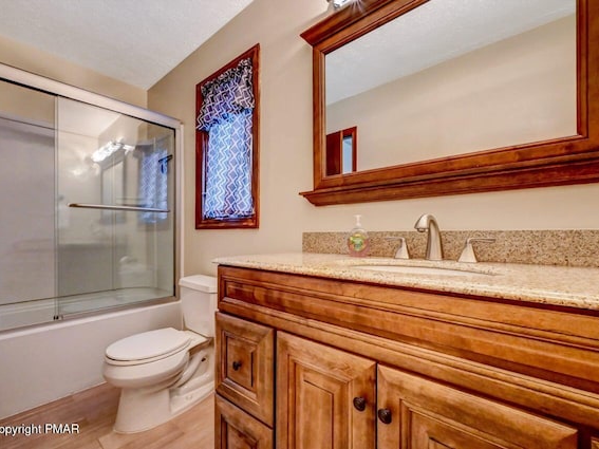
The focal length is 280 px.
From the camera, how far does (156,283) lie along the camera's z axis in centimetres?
243

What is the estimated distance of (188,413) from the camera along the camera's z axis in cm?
157

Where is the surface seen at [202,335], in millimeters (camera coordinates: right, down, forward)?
(-613, 694, 1747)

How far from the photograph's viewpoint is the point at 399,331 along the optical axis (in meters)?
0.63

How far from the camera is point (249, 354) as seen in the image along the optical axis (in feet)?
3.11

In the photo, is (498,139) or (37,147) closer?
(498,139)

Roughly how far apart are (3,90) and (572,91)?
321 cm

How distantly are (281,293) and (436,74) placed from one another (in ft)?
3.24

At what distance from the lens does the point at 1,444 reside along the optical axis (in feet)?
4.19

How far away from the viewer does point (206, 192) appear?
6.92 ft

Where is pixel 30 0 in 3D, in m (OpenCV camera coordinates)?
(-1.63, -1.35, 1.64)

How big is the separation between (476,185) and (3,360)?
244cm

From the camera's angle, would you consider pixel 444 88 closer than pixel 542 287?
No

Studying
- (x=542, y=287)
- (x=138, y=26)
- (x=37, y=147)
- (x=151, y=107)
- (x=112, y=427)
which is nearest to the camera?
(x=542, y=287)

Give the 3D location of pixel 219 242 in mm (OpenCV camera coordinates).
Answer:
(-580, 130, 2005)

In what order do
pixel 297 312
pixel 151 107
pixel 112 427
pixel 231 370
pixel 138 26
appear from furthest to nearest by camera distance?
pixel 151 107 → pixel 138 26 → pixel 112 427 → pixel 231 370 → pixel 297 312

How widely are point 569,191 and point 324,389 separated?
90cm

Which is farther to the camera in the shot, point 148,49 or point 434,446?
point 148,49

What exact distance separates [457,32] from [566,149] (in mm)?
548

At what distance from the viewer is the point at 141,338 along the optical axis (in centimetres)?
157

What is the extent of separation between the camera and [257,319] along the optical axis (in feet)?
3.08

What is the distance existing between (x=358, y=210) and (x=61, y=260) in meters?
2.40

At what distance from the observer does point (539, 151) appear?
883 millimetres
